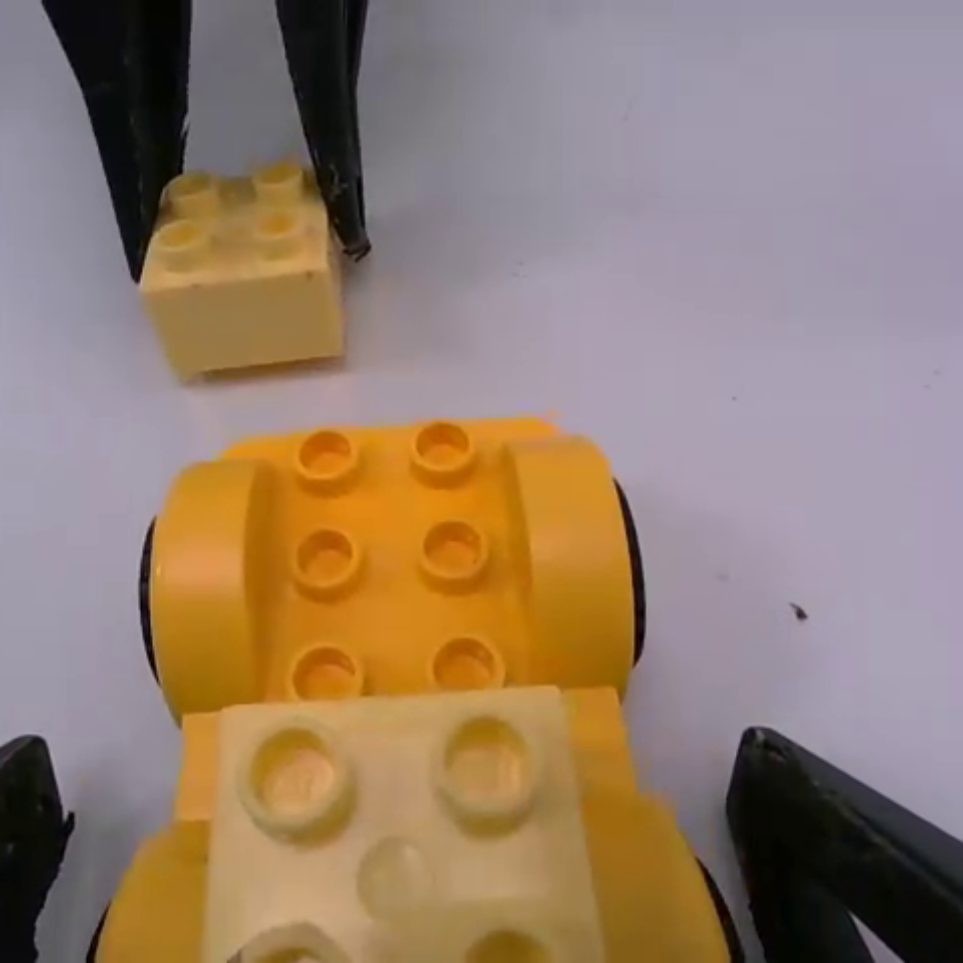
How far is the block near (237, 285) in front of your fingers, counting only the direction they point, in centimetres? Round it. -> 6
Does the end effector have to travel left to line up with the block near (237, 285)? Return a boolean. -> true
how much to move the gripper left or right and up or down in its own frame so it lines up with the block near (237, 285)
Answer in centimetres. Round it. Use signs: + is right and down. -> [-3, -5]
